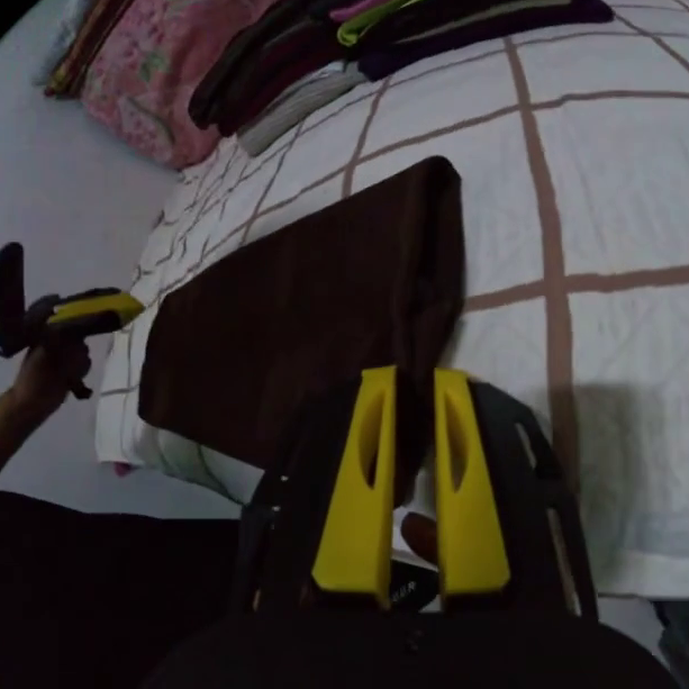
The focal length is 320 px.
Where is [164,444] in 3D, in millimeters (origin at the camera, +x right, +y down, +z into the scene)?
(-410, 196, 636)

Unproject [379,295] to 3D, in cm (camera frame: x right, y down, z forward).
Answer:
(3.1, -4.7, 29.7)

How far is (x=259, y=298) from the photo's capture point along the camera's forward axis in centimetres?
43.8

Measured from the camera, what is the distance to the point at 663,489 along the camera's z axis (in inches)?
4.13

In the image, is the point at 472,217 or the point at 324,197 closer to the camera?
the point at 472,217

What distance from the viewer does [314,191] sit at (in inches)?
19.87

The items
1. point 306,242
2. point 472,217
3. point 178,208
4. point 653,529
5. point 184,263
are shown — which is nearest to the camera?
point 653,529

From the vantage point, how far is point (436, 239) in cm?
27.8

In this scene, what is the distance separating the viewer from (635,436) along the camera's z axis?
0.412ft

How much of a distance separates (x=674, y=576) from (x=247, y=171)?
1.170m

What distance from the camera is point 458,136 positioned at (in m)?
0.337

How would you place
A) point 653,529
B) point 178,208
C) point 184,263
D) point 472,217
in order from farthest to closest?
point 178,208
point 184,263
point 472,217
point 653,529

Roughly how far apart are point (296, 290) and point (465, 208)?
211mm

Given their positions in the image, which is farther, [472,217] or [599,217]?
[472,217]

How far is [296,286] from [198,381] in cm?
24.4

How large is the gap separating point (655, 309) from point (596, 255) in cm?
6.1

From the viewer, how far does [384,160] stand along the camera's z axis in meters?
0.409

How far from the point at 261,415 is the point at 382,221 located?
0.828 ft

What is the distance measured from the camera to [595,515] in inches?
5.37

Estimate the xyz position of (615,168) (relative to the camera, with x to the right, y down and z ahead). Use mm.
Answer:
(218, -174, 192)

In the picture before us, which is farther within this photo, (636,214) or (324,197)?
(324,197)

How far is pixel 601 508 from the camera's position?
13.3 cm

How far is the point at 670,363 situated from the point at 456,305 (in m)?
0.166
